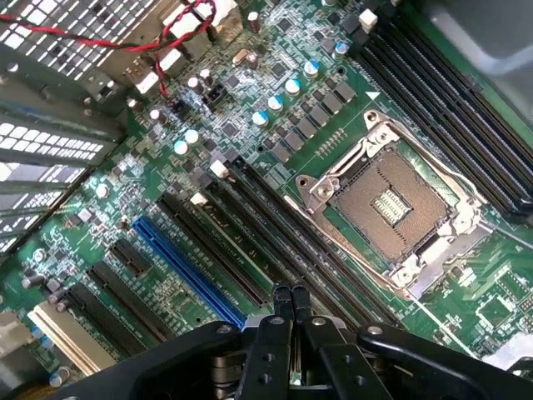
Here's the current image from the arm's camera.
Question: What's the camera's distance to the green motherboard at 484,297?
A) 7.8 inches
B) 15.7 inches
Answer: A

